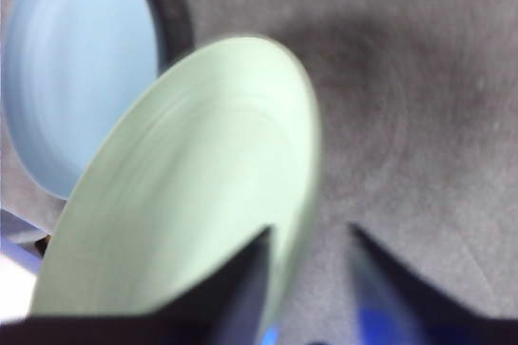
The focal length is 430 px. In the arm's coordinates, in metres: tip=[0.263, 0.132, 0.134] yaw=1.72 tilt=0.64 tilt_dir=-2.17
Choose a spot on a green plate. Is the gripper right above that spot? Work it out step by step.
Green plate: pixel (190, 191)
Where the gripper would land: (423, 217)
Offset right in the image ≈ -0.105 m
Offset up in the image ≈ 0.013 m
Image right, in the arm's axes = (cos(yaw), sin(yaw)) = (cos(1.72), sin(1.72)) = (-0.149, 0.989)
Image up, in the arm's axes = (-sin(yaw), cos(yaw)) = (-0.989, -0.149)
Move = offset right × image right + offset up × image up = -0.105 × (-0.149, 0.989) + 0.013 × (-0.989, -0.149) = (0.003, -0.106) m
Target = tip + move = (0.263, 0.132) + (0.003, -0.106) = (0.266, 0.026) m
Distance to move = √(0.003² + (-0.106)²) = 0.106 m
Lined up (within 0.02 m)? 0.106 ≥ 0.02, so no
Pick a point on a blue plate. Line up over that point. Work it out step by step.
Blue plate: pixel (76, 57)
Where the gripper would land: (423, 217)
Offset right in the image ≈ -0.294 m
Offset up in the image ≈ 0.120 m
Image right, in the arm's axes = (cos(yaw), sin(yaw)) = (cos(1.72), sin(1.72)) = (-0.149, 0.989)
Image up, in the arm's axes = (-sin(yaw), cos(yaw)) = (-0.989, -0.149)
Move = offset right × image right + offset up × image up = -0.294 × (-0.149, 0.989) + 0.120 × (-0.989, -0.149) = (-0.075, -0.309) m
Target = tip + move = (0.263, 0.132) + (-0.075, -0.309) = (0.188, -0.177) m
Distance to move = √((-0.075)² + (-0.309)²) = 0.318 m
Lined up already (within 0.02 m)? 0.318 ≥ 0.02, so no
